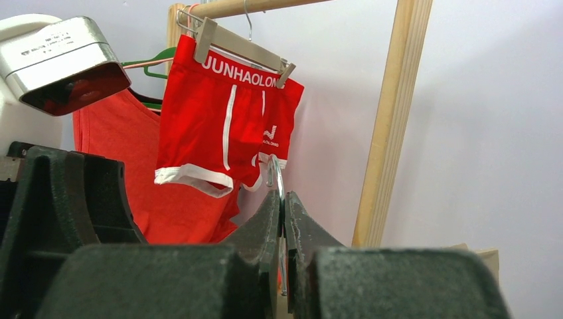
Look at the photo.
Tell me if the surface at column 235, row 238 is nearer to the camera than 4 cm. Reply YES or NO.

NO

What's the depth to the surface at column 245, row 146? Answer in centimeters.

48.7

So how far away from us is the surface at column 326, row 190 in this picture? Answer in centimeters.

64.5

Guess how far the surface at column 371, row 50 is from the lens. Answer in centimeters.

55.3

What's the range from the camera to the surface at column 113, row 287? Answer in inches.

1.2

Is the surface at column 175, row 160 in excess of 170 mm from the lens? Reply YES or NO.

YES

